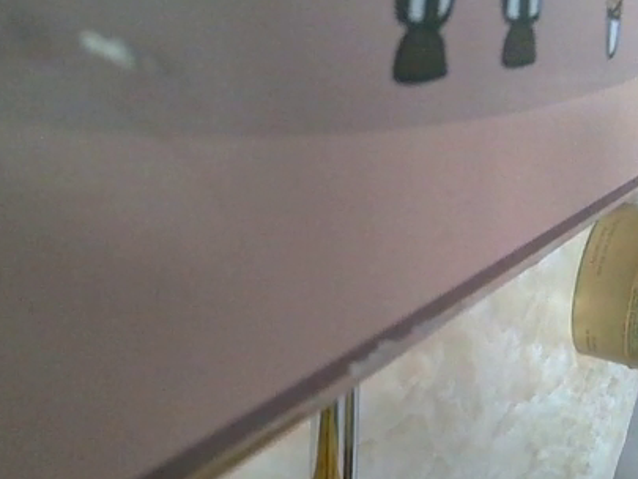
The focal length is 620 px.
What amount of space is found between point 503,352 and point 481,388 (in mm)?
23

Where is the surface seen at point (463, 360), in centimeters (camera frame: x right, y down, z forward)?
(6.0, 5.0, 25.3)

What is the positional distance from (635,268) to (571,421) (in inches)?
4.70

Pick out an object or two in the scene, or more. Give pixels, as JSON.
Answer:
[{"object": "thin shackle", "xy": [350, 440]}]

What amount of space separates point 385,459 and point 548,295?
0.149 metres

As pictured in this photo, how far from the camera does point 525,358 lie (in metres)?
0.308

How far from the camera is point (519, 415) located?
31.6cm

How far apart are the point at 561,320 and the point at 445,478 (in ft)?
0.427

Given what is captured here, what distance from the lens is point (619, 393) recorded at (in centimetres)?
49.1

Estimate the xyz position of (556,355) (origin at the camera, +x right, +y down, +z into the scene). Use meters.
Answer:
(0.135, 0.066, 0.346)

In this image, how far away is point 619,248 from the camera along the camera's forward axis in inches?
13.44

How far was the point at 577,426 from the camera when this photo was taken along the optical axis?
1.330 feet

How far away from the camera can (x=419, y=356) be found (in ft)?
0.734

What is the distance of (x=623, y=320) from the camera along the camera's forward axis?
1.100 ft

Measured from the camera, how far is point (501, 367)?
28.6 centimetres
